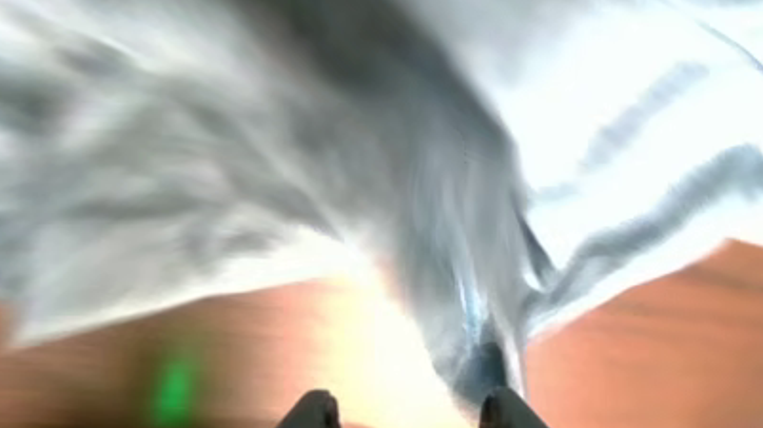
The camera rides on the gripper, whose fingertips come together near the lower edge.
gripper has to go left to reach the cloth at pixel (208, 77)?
Yes.

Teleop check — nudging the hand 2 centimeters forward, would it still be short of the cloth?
Yes.

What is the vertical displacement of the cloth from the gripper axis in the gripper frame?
Up 3.8 centimeters.

